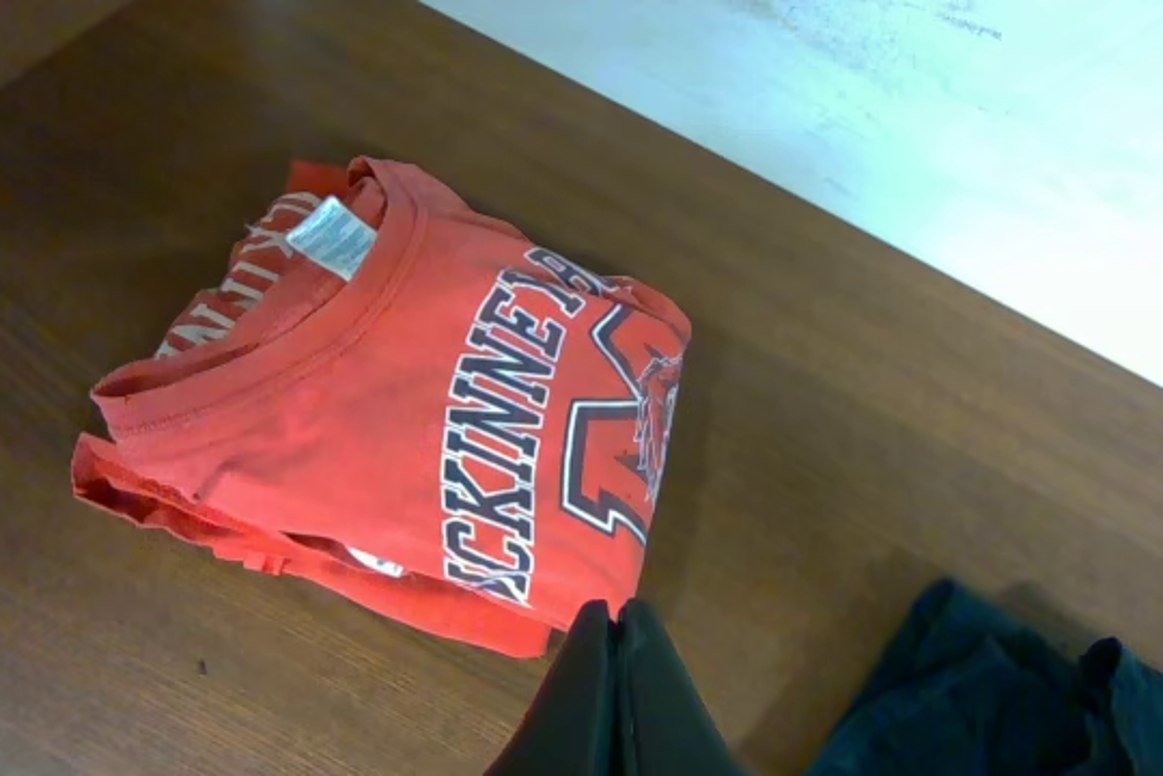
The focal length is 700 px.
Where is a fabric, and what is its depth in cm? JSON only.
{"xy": [395, 440], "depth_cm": 31.0}
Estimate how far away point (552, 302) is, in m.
0.36
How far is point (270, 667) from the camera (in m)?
0.34
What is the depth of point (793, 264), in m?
0.53
